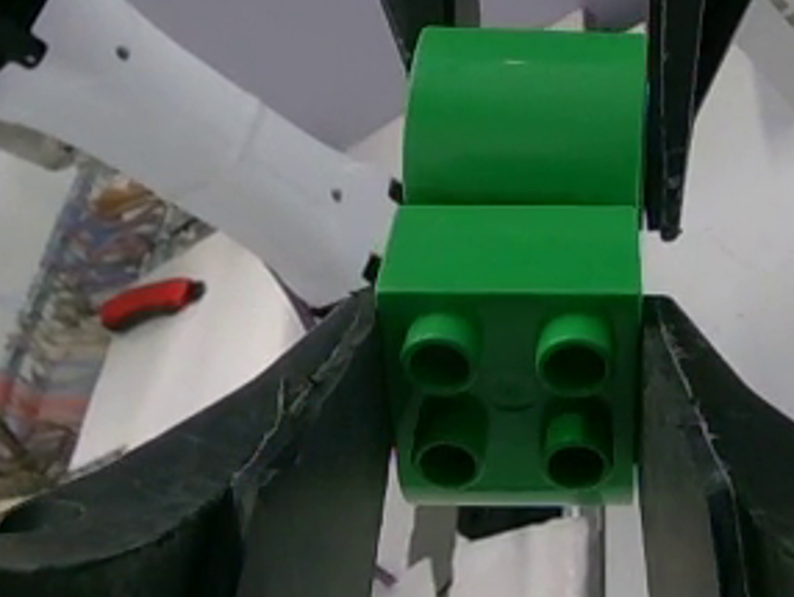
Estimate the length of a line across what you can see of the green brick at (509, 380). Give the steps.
Actual span ≈ 4.0 cm
Edges: (509, 206), (509, 503)
Apparent span = 503 − 206 = 297 px
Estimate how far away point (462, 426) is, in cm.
13.8
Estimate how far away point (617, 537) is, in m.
0.546
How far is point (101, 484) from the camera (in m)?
0.082
